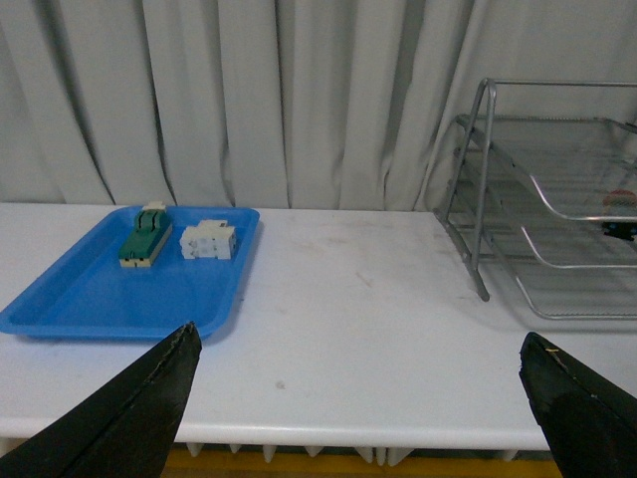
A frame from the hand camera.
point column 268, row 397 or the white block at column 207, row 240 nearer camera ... Point column 268, row 397
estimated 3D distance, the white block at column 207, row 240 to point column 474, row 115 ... 17.1 inches
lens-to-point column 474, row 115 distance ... 22.8 inches
